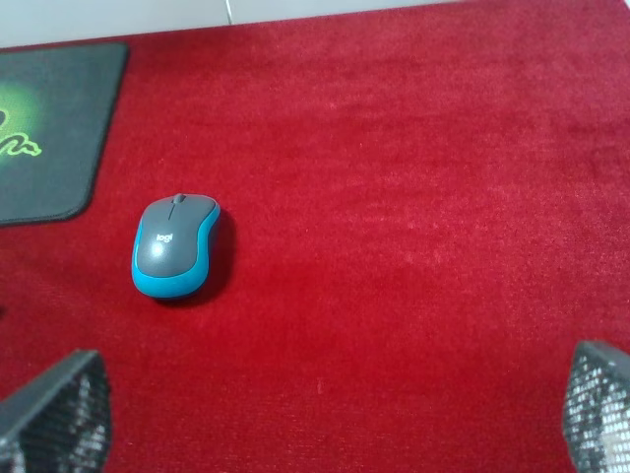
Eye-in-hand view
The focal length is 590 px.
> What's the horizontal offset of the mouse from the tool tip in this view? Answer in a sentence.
For the fingers to line up with the mouse, the hand should shift 10.2 cm left.
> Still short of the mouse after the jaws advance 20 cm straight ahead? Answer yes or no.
yes
